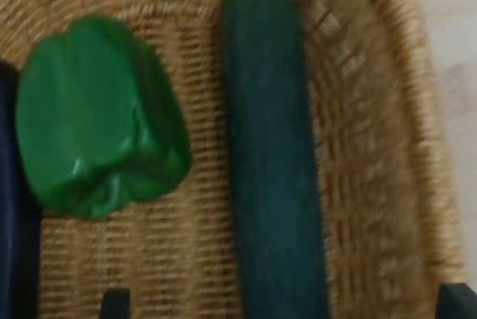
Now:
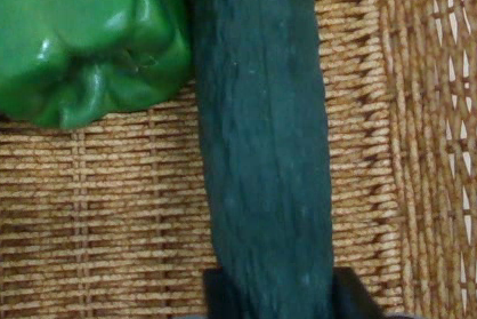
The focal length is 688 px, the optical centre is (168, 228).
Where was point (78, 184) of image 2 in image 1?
[100, 255]
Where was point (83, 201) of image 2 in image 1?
[104, 268]
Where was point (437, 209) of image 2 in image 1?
[363, 275]
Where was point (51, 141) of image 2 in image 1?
[81, 223]
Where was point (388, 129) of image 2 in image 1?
[328, 215]
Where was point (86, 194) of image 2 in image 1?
[106, 263]
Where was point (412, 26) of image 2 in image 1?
[344, 139]
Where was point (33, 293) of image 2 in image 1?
out of view
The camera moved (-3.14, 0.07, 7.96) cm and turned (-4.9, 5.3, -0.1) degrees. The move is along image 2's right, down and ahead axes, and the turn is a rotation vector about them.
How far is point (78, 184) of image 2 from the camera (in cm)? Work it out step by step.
In image 1: (100, 255)
Lens distortion: small
With the camera's turn undone = (100, 255) rotated by (4.9, -5.3, 0.1) degrees = (35, 196)
Disparity in x = 35 − 78 = -43 px
Pixels from centre = 35 − 168 = -133 px
Depth = (focal length × move right − pixels from centre × move ahead) / disparity = (688 × (-3.14) − (-133) × 7.96) / (-43) = (-2160.32 − (-1058.68)) / (-43) = -1101.64 / (-43) = 25.6 cm
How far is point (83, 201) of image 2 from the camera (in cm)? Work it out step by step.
In image 1: (104, 268)
Lens distortion: small
With the camera's turn undone = (104, 268) rotated by (4.9, -5.3, 0.1) degrees = (39, 209)
Disparity in x = 39 − 83 = -44 px
Pixels from centre = 39 − 168 = -129 px
Depth = (focal length × move right − pixels from centre × move ahead) / disparity = (688 × (-3.14) − (-129) × 7.96) / (-44) = (-2160.32 − (-1026.84)) / (-44) = -1133.48 / (-44) = 25.8 cm
